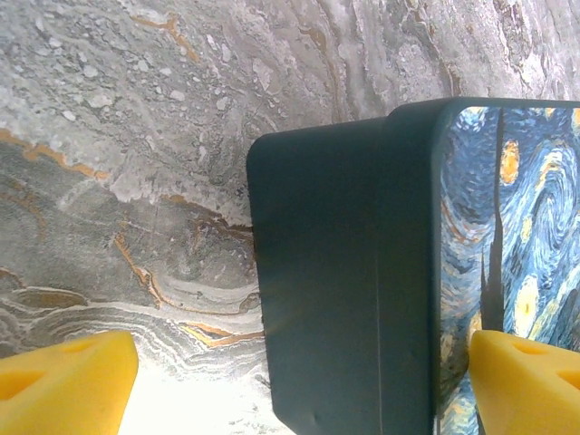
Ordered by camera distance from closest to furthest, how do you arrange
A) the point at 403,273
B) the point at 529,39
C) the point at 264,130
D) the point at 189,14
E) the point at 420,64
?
the point at 403,273, the point at 189,14, the point at 264,130, the point at 420,64, the point at 529,39

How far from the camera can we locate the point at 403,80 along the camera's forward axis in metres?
0.188

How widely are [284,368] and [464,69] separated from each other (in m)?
0.213

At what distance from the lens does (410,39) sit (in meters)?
0.188

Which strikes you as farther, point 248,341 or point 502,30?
point 502,30

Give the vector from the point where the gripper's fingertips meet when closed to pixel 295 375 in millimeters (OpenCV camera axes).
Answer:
(-1, 23, 37)

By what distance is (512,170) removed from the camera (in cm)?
9.8

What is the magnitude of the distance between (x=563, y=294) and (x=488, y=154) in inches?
3.81

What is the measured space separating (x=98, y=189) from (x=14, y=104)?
0.027 metres

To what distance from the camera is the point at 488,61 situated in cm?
25.0

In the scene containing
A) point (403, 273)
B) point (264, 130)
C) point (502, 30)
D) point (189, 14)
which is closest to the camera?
point (403, 273)

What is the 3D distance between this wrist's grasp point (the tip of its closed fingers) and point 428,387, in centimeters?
3.2

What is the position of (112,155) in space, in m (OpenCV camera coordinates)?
(-0.052, -0.018, 0.102)

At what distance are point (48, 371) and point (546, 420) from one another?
95 millimetres

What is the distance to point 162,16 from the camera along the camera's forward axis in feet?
0.350

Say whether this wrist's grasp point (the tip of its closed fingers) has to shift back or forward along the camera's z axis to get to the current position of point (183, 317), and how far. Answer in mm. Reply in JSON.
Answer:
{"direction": "forward", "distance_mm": 28}

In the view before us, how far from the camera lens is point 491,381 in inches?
3.22

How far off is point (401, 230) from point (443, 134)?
0.074 ft

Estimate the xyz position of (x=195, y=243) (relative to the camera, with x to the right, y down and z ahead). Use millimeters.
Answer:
(-34, 9, 121)

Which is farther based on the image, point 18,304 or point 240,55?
point 240,55

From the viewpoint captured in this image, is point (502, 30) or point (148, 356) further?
point (502, 30)

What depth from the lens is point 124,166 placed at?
0.104 m

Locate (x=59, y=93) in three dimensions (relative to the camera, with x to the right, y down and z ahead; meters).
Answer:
(-0.062, -0.033, 0.092)

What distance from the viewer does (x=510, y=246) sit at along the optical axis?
0.103 meters

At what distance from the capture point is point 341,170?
94 millimetres

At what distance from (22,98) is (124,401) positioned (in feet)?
0.263

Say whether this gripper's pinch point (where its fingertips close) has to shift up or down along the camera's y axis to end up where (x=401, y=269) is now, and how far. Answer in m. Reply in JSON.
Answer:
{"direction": "up", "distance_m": 0.023}
